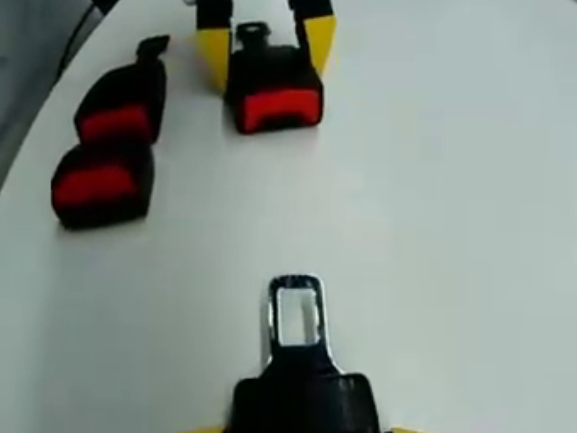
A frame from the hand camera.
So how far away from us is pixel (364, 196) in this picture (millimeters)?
190 millimeters
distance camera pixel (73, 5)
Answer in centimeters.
32.2 centimeters
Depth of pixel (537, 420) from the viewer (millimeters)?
120 millimeters
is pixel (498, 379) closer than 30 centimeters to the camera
yes
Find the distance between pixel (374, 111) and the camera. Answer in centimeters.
23.4 centimeters
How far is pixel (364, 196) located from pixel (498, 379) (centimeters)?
11.6 centimeters
